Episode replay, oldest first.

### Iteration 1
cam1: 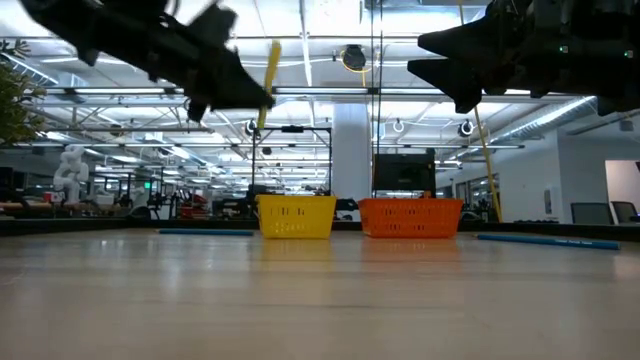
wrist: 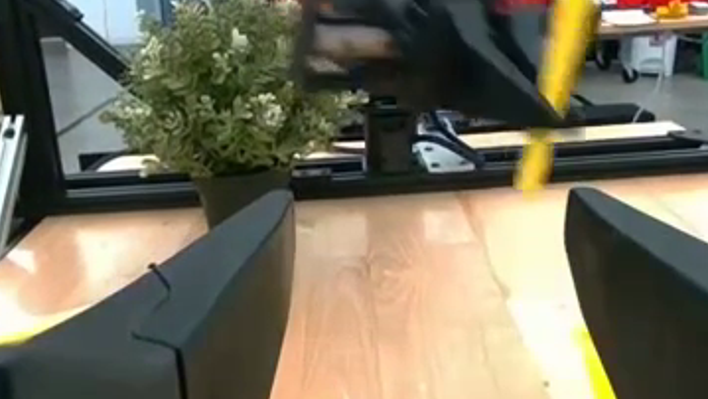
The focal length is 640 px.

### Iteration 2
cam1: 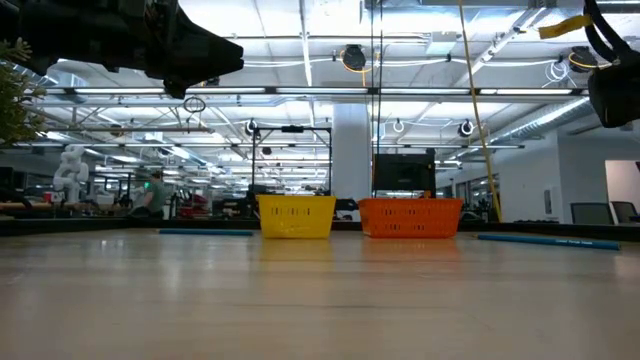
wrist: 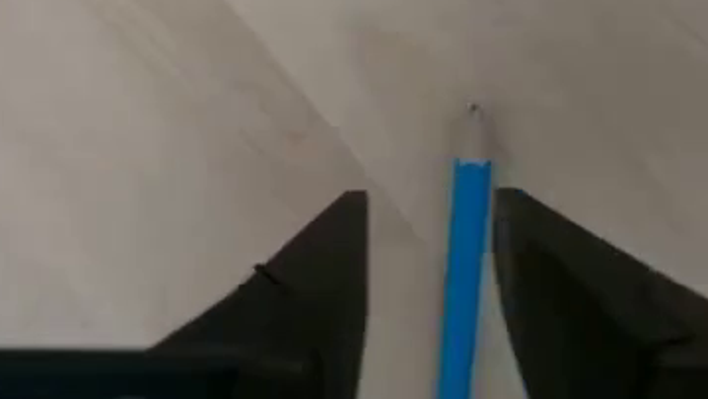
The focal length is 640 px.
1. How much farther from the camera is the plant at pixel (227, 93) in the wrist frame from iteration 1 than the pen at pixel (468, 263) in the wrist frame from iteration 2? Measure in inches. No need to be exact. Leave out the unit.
14
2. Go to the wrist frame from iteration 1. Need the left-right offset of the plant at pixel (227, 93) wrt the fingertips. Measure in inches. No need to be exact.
5 left
